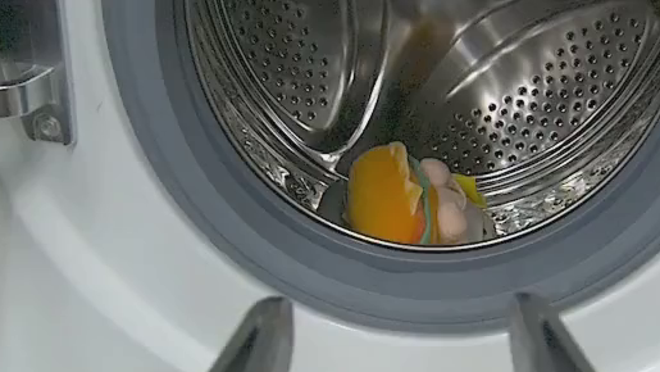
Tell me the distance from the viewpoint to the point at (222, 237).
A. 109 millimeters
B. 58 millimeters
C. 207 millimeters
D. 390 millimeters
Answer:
D.
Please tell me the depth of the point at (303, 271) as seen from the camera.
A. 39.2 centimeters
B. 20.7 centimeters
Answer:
A.
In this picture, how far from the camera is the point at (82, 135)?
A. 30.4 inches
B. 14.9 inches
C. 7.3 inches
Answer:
B.
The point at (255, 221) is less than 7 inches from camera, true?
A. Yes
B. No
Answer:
B.
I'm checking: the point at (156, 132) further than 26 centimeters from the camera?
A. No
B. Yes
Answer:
B.
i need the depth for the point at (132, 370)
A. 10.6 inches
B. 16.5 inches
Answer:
B.
